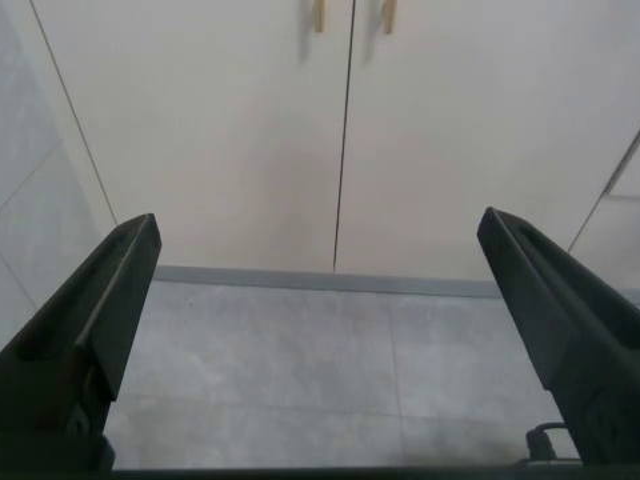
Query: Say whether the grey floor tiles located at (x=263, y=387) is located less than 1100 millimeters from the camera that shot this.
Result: Yep.
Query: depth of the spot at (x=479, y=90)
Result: 592 millimeters.
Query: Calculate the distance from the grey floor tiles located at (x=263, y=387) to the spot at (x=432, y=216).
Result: 457 millimeters.
